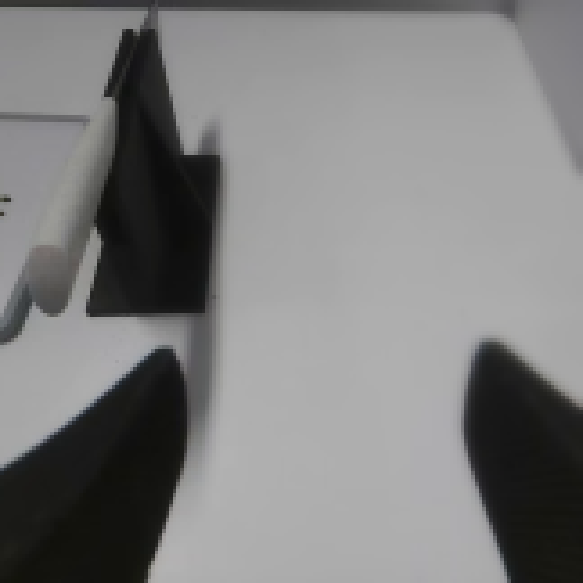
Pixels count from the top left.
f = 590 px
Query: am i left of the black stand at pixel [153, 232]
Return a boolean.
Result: false
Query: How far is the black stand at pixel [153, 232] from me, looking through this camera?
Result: The camera is 39 cm from the black stand at pixel [153, 232].
